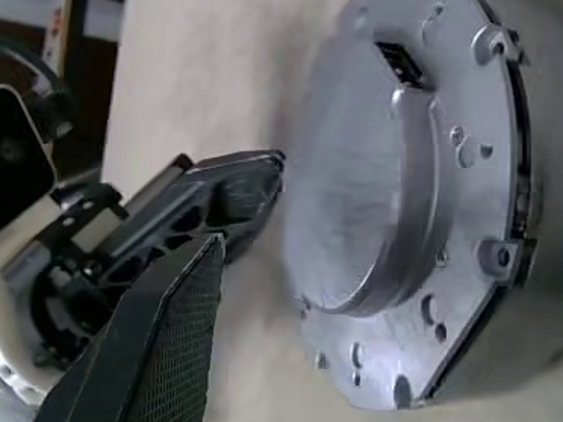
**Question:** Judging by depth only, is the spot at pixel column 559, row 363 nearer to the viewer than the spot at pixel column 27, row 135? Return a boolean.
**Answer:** true

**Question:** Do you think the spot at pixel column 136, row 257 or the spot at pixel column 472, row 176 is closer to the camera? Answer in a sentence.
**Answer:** It looks like the spot at pixel column 472, row 176 is nearer.

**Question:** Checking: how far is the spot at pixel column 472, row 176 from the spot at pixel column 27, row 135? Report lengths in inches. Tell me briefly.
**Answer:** roughly 6.2 inches

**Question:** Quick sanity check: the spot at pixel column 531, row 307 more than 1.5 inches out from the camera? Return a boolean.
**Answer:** true

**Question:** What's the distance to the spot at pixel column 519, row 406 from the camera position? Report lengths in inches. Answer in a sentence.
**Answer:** The camera is 4.4 inches from the spot at pixel column 519, row 406.

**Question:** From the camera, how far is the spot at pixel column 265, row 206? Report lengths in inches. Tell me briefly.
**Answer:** 7.5 inches or so.

